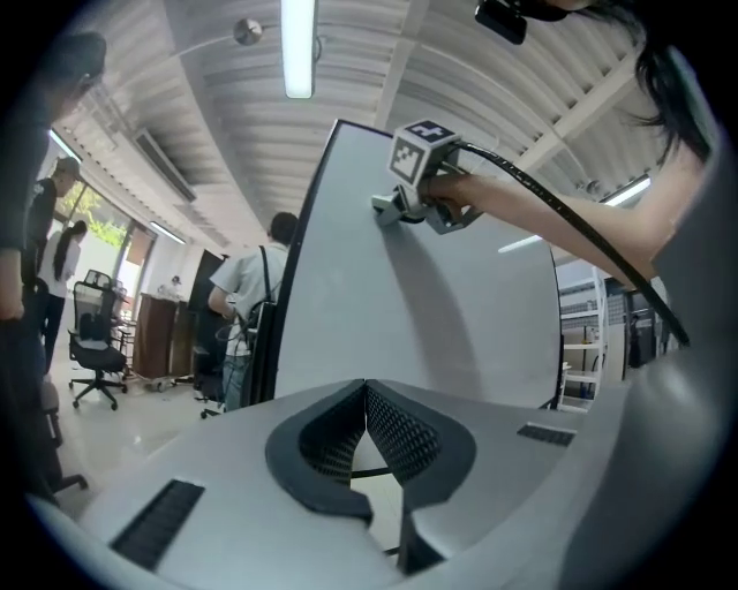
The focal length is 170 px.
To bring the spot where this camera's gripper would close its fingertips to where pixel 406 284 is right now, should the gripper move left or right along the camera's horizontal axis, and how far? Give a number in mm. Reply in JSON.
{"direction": "right", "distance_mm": 69}

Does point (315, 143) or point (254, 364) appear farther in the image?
point (315, 143)

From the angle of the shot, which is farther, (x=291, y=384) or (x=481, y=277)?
(x=481, y=277)

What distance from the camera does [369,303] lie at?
0.314m

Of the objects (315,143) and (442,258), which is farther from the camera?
(315,143)

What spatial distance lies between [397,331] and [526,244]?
0.702 metres

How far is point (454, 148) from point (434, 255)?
9.16 inches

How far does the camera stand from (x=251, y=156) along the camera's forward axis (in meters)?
1.483

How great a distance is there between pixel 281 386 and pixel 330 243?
0.865ft

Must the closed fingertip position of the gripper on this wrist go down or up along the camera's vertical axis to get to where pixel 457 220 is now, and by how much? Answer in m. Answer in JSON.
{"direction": "up", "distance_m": 0.161}

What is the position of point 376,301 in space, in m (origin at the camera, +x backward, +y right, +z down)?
(-0.319, 0.015, 0.015)

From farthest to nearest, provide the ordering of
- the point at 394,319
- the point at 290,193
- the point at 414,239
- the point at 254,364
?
the point at 290,193, the point at 414,239, the point at 394,319, the point at 254,364

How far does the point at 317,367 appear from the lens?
0.268 metres

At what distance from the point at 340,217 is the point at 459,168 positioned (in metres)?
0.229

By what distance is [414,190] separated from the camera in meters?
0.225

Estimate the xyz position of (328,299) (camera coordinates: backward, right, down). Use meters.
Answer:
(-0.294, -0.069, 0.010)

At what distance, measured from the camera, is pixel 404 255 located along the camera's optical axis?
1.171 ft

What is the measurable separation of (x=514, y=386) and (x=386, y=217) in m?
0.607

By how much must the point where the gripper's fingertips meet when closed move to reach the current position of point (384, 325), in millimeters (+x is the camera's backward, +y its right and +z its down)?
(-205, 22, 6)

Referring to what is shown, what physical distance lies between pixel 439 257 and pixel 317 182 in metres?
0.323

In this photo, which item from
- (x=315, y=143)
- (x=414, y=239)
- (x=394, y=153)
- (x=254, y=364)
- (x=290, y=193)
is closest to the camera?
(x=394, y=153)

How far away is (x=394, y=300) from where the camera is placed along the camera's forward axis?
331 millimetres

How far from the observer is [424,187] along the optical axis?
0.230 meters

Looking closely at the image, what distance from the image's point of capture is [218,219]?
2560 mm

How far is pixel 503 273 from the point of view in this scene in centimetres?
46.2

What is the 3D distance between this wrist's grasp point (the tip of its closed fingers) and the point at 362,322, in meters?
0.195

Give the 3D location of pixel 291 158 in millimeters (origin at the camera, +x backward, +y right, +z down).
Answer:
(-1589, -874, -1533)
